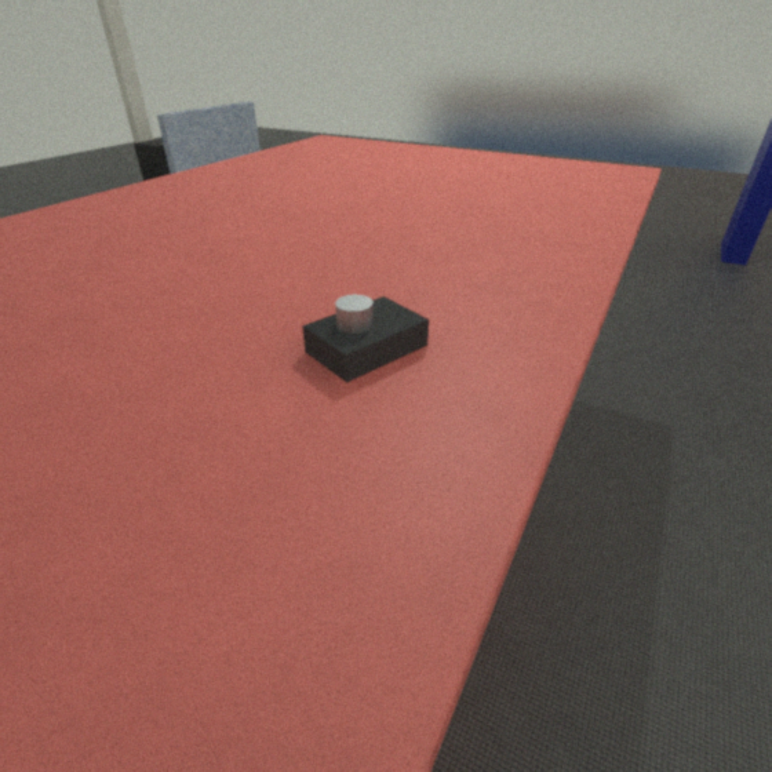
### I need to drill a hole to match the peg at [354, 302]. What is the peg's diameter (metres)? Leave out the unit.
0.032

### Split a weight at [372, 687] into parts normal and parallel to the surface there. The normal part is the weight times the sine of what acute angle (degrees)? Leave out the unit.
90

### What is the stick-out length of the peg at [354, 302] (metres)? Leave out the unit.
0.022

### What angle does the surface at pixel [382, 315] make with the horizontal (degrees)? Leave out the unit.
0

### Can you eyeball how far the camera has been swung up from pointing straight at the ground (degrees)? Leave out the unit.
54

